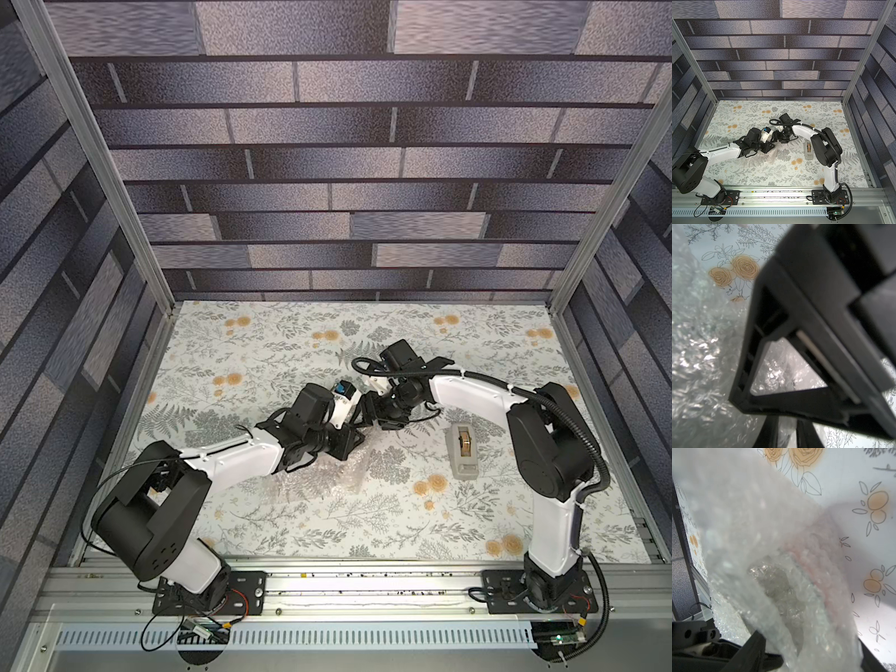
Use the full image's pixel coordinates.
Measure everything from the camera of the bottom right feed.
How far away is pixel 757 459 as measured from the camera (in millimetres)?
141

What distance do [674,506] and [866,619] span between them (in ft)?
2.01

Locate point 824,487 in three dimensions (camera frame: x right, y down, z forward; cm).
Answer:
(3.5, -5.7, 10.4)

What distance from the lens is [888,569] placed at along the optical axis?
0.08 meters

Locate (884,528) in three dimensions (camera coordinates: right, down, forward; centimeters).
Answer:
(7.1, -2.1, 7.9)

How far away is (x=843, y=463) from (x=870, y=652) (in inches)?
4.62

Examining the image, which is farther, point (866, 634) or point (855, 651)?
point (866, 634)

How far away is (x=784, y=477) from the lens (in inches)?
5.10

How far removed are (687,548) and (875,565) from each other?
0.63m

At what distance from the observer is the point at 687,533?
1.586 feet

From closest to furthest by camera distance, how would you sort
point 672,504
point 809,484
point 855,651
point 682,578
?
point 855,651
point 809,484
point 672,504
point 682,578

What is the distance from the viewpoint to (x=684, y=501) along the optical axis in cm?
40.4

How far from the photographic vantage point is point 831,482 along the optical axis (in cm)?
9.8

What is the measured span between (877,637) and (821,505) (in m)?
0.12

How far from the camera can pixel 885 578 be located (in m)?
0.09

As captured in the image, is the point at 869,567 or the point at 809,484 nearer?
the point at 869,567

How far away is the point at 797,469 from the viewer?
0.12m
